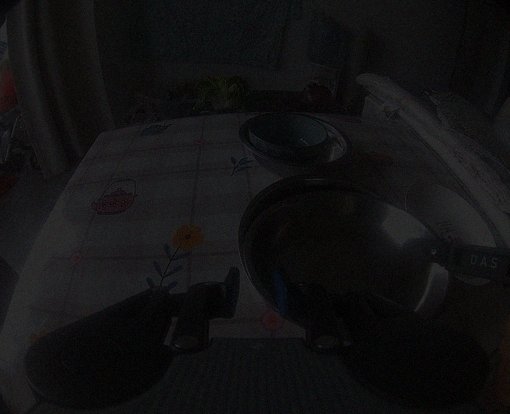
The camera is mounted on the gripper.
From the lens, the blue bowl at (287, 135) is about 357mm away.
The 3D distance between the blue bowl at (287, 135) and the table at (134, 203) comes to 249mm.
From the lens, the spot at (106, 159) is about 366mm away.
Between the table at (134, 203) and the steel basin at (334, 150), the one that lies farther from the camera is the steel basin.
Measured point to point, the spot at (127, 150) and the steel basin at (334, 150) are 364mm apart.
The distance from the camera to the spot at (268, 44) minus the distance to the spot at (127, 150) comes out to 1178mm.
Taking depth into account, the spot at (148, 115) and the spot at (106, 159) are 1433mm apart.
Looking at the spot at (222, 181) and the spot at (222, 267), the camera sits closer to the spot at (222, 267).
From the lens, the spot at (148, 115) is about 1524mm away.
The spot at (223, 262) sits 236mm from the camera.
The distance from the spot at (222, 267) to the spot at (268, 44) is 1987mm.
